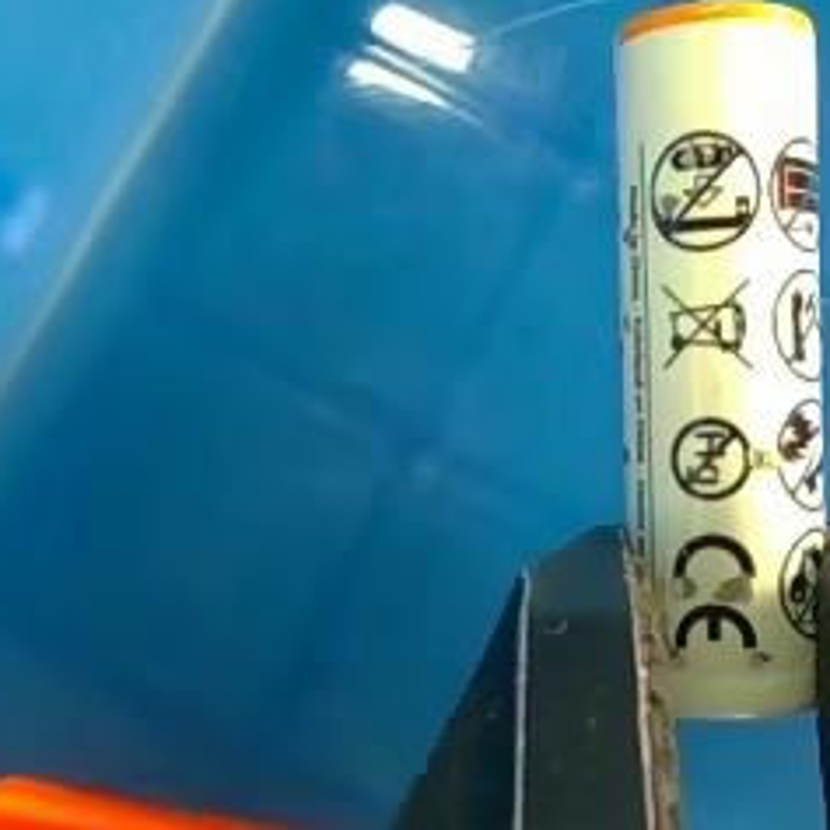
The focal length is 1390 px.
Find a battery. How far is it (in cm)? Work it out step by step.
Location: (716, 75)
Edges: (713, 1), (731, 715)
Apparent size = √((731 − 713)² + (715 − 1)²) = 714 px
True size ≈ 5.0 cm
Depth = focal length × true size / apparent size = 1390 × 5.0 / 714 = 9.7 cm
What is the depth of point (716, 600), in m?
0.096
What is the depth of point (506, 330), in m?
0.115
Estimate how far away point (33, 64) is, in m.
0.100
